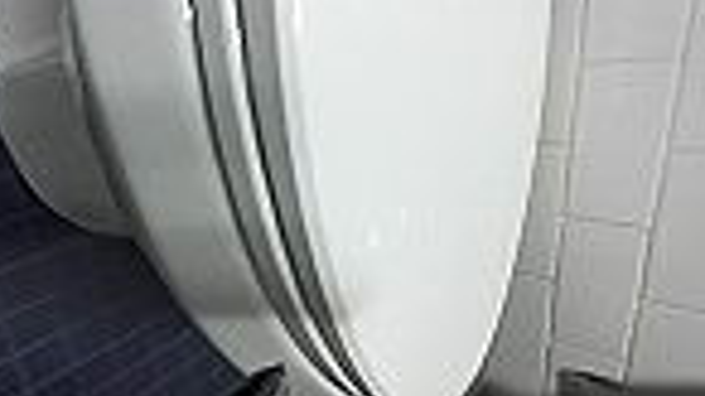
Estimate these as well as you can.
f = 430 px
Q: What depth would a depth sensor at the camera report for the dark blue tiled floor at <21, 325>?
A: ~48.6 centimeters
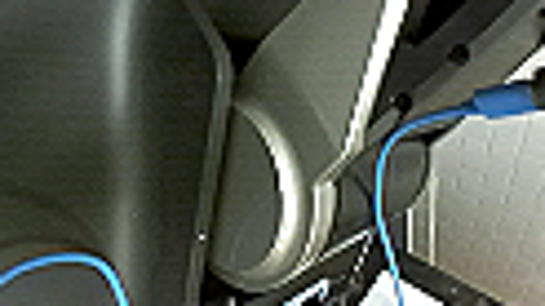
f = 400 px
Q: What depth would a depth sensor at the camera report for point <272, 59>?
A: ~20.7 centimeters
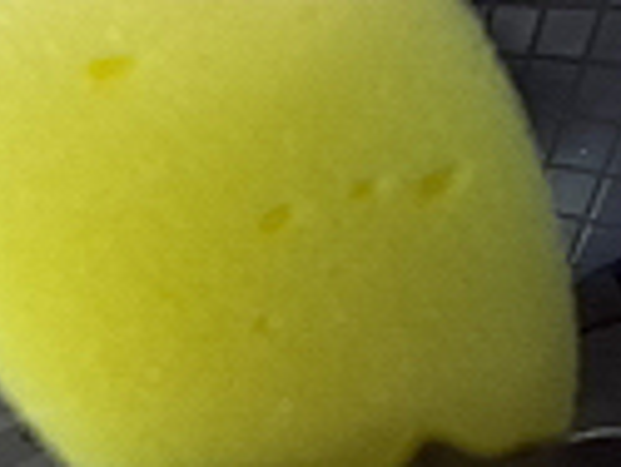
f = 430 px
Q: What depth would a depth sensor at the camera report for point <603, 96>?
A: ~44.6 centimeters
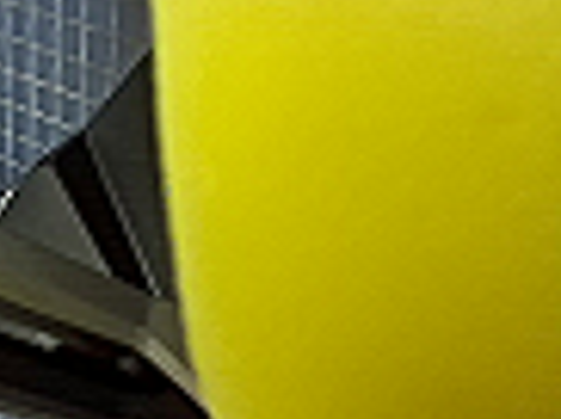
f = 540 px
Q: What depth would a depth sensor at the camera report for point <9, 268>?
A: ~25.6 centimeters
